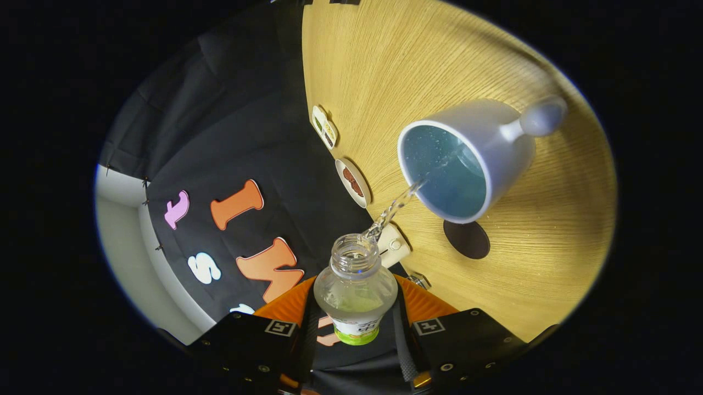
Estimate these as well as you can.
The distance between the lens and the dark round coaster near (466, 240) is 11.8 inches.
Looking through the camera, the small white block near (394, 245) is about 19.1 inches away.
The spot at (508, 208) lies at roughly 7.3 inches from the camera.
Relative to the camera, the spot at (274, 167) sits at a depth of 31.4 inches.
